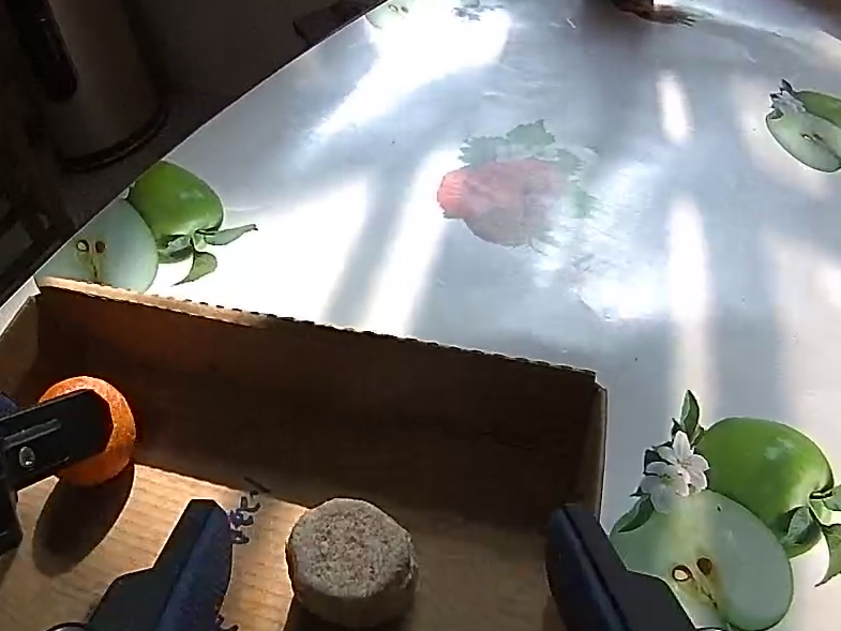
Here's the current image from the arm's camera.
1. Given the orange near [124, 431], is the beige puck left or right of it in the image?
right
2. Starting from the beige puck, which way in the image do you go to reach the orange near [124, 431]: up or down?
up
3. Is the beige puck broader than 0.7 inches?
Yep.
